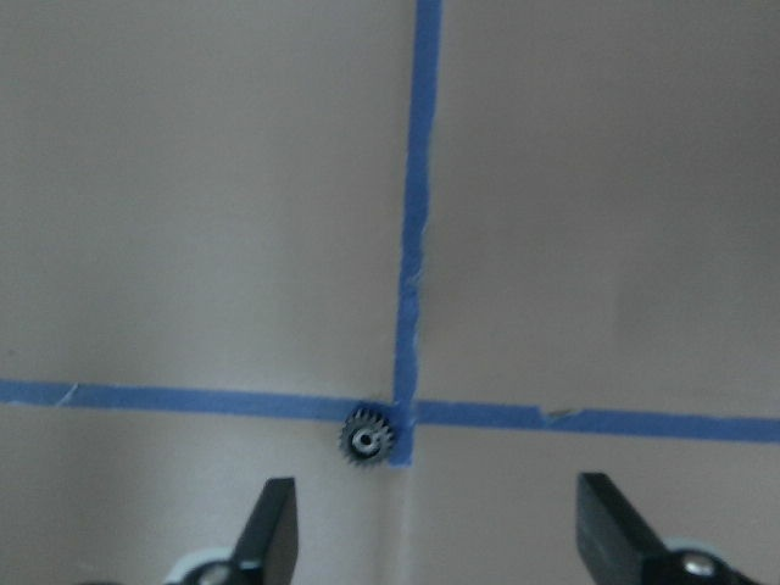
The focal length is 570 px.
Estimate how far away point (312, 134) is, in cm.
23.4
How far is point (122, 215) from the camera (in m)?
0.240
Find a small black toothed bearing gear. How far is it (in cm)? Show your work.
Position in the image: (367, 439)
Endpoints: (354, 463), (379, 413)
Apparent span = sqrt((379 - 354)^2 + (463 - 413)^2) = 56 px
Actual span ≈ 2.4 cm
Depth = focal length * actual span / apparent span = 570 * 2.4 / 56 = 24.4 cm
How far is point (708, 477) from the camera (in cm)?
23.3
